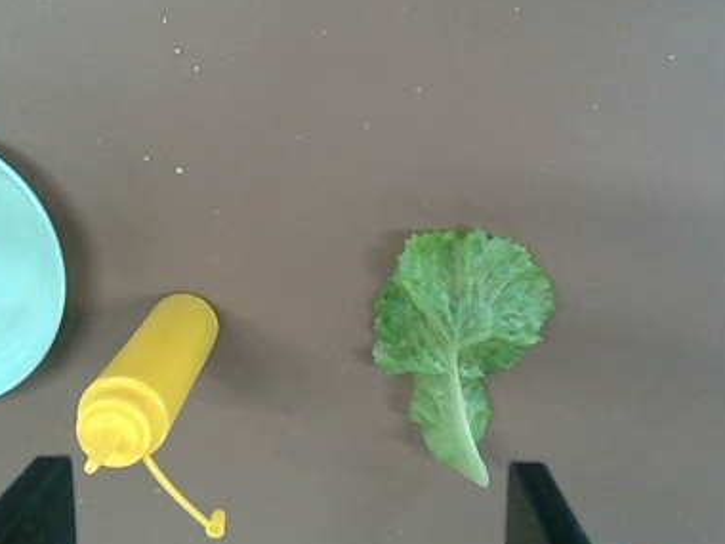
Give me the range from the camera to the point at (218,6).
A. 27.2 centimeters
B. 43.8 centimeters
B
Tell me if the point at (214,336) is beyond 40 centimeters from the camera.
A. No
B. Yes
B
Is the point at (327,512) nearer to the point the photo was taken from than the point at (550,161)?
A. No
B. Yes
A
